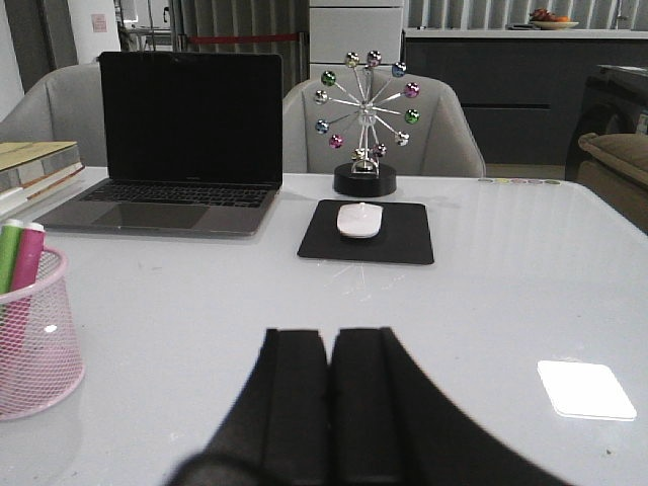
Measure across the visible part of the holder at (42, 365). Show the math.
Real size ≈ 11.5 cm
Opposite edges: (42, 254), (42, 409)
Size in pixels = 409 - 254 = 155 px
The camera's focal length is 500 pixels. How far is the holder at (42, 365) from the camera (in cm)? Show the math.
Depth = focal length × real size / size in pixels = 500 × 11.5 / 155 = 37.1 cm
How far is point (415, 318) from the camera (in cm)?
47.4
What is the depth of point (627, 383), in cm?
39.1
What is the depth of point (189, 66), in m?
0.78
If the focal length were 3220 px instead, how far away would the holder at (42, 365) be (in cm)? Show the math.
Depth = focal length × real size / size in pixels = 3220 × 11.5 / 155 = 238.9 cm
